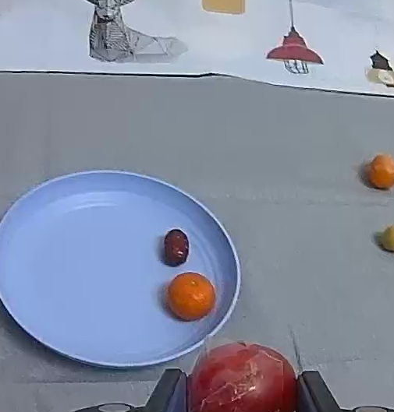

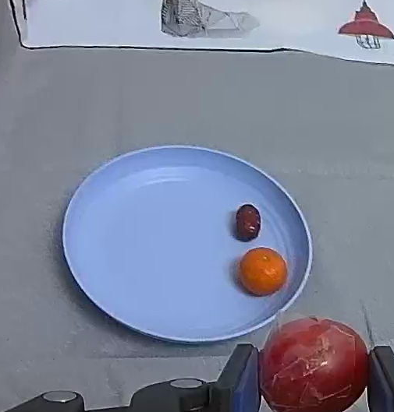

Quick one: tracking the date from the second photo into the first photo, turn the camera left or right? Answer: left
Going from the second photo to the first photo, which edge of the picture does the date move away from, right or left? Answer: right
